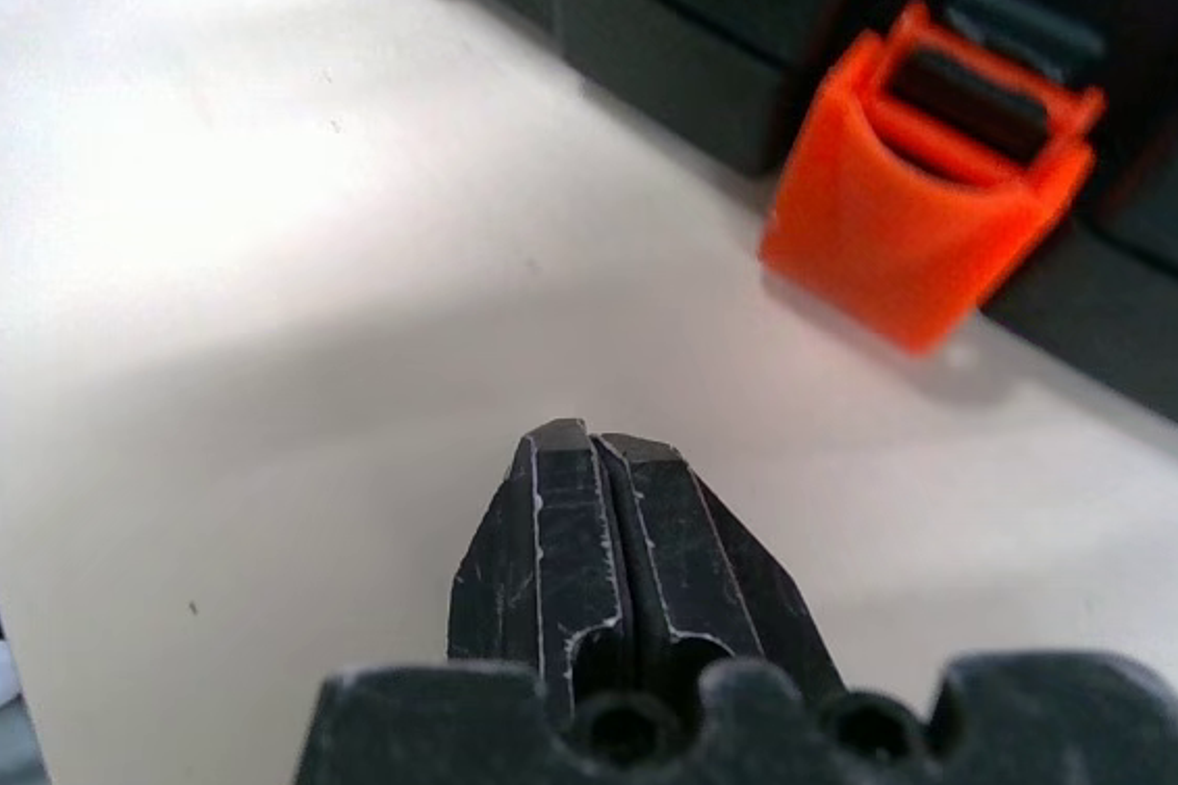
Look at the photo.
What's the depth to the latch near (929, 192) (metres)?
0.089 metres
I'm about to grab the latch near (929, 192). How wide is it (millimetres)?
29 millimetres
